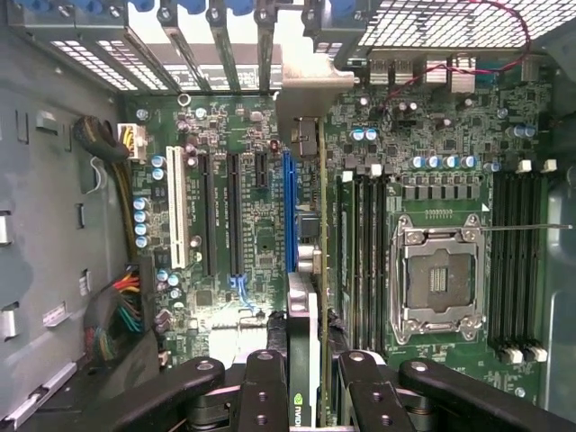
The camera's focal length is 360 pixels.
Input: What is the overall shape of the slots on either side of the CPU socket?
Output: Long and narrow
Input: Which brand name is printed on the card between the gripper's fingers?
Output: NVIDIA
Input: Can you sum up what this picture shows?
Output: A black robotic gripper holds a card upright over a green motherboard inside an open grey computer case.
Input: Work out how far the gpu at column 306, row 315 is from the camera's viewpoint. Say it as you would aloud.
Output: Thirteen centimetres.
